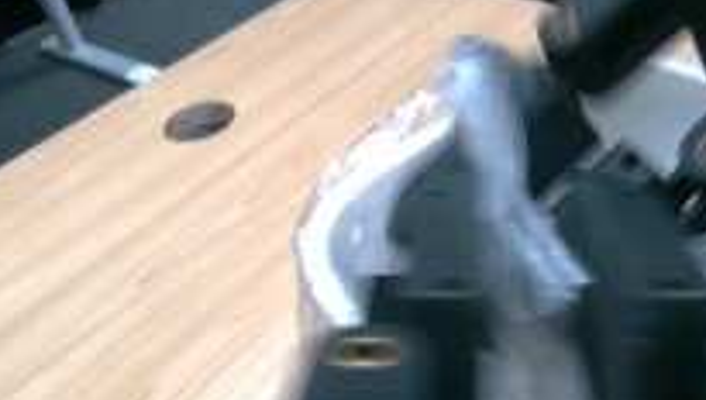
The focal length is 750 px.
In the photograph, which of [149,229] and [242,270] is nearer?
[242,270]

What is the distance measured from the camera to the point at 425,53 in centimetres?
55.8

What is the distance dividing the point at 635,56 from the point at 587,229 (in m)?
0.057

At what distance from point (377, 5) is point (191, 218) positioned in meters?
0.278

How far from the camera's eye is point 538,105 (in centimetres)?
12.1

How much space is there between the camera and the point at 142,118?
555 mm

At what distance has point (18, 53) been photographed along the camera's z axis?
2308 mm

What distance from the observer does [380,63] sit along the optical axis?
557mm

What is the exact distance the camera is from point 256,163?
1.593 ft

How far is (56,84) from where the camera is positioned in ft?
6.964

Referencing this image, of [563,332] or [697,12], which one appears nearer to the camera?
[563,332]

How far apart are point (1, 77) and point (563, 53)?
7.588ft

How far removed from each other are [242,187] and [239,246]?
0.053 m

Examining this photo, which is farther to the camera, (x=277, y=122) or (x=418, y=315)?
(x=277, y=122)

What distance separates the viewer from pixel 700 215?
0.092 m

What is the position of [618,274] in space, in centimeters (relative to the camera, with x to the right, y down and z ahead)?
(3.1, 0.8, 8.3)

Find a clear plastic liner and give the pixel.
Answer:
(497, 184)

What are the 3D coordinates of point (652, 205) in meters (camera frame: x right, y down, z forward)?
(0.039, 0.001, 0.093)
